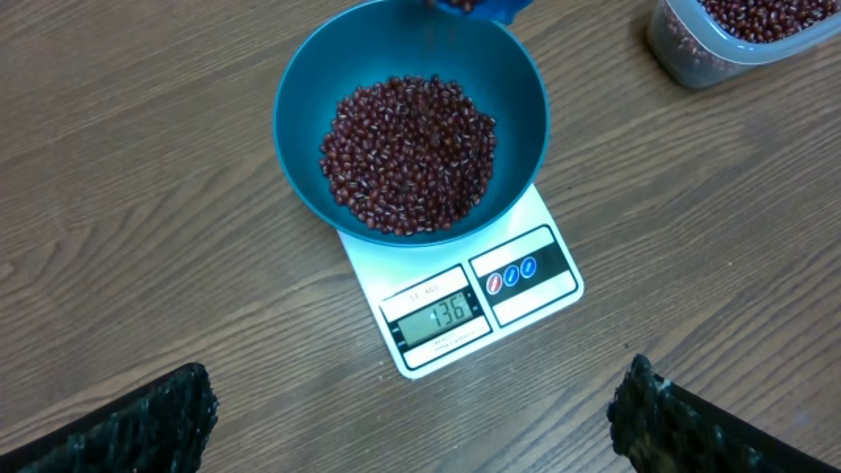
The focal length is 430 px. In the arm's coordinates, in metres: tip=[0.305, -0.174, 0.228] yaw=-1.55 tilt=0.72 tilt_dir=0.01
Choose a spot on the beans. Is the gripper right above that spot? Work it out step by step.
Beans: at (410, 153)
Going straight down, the gripper lands at: (418, 365)
Gap right in the image ≈ -0.006 m
Gap up in the image ≈ 0.144 m
Image right, in the arm's axes = (cos(yaw), sin(yaw)) = (cos(-1.55), sin(-1.55)) = (0.021, -1.000)
Image up, in the arm's axes = (-sin(yaw), cos(yaw)) = (1.000, 0.021)
Move = gap right · image right + gap up · image up = -0.006 · (0.021, -1.000) + 0.144 · (1.000, 0.021) = (0.144, 0.009) m
New position = tip + move = (0.305, -0.174) + (0.144, 0.009) = (0.449, -0.165) m
Length of the move = √(0.144² + 0.009²) = 0.144 m
Lined up (within 0.02 m)? 0.144 ≥ 0.02, so no
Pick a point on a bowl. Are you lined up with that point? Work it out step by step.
Bowl: at (301, 97)
Going straight down, the gripper lands at: (418, 365)
Gap right in the image ≈ -0.079 m
Gap up in the image ≈ 0.172 m
Image right, in the arm's axes = (cos(yaw), sin(yaw)) = (cos(-1.55), sin(-1.55)) = (0.021, -1.000)
Image up, in the arm's axes = (-sin(yaw), cos(yaw)) = (1.000, 0.021)
Move = gap right · image right + gap up · image up = -0.079 · (0.021, -1.000) + 0.172 · (1.000, 0.021) = (0.170, 0.083) m
New position = tip + move = (0.305, -0.174) + (0.170, 0.083) = (0.475, -0.091) m
Length of the move = √(0.170² + 0.083²) = 0.189 m
Lined up (within 0.02 m)? 0.189 ≥ 0.02, so no
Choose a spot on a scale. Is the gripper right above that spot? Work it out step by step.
Scale: at (534, 284)
Going straight down, the gripper lands at: (418, 365)
Gap right in the image ≈ 0.087 m
Gap up in the image ≈ 0.058 m
Image right, in the arm's axes = (cos(yaw), sin(yaw)) = (cos(-1.55), sin(-1.55)) = (0.021, -1.000)
Image up, in the arm's axes = (-sin(yaw), cos(yaw)) = (1.000, 0.021)
Move = gap right · image right + gap up · image up = 0.087 · (0.021, -1.000) + 0.058 · (1.000, 0.021) = (0.060, -0.086) m
New position = tip + move = (0.305, -0.174) + (0.060, -0.086) = (0.365, -0.260) m
Length of the move = √(0.060² + (-0.086)²) = 0.105 m
Lined up (within 0.02 m)? 0.105 ≥ 0.02, so no
